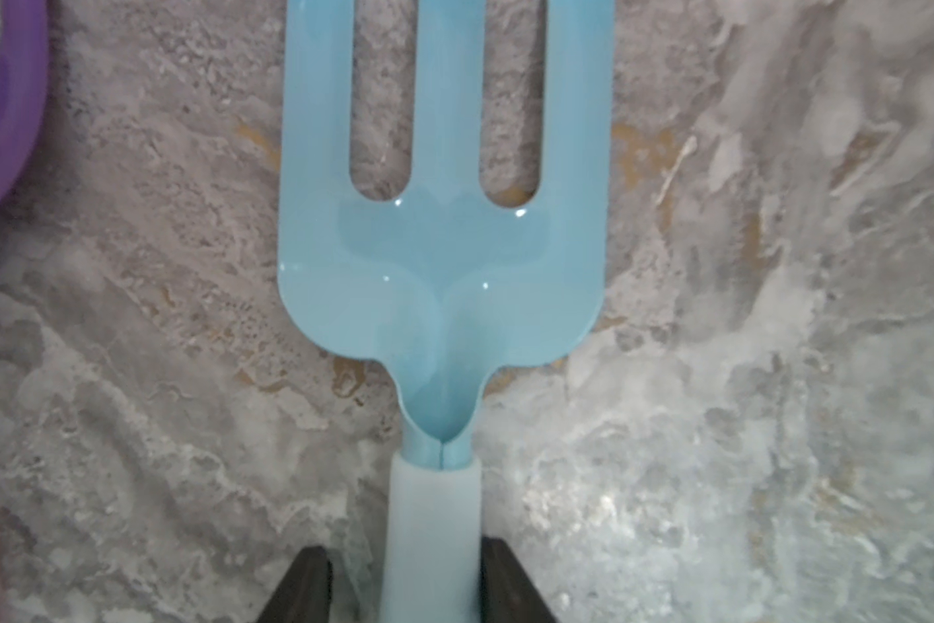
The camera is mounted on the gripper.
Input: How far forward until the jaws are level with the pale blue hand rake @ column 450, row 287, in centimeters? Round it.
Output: Roughly 2 centimeters
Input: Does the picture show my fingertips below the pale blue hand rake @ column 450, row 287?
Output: Yes
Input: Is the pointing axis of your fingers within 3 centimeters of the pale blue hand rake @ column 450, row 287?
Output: No
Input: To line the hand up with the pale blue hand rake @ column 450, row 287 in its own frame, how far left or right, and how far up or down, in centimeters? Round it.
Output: 1 centimeter to the right / 5 centimeters up
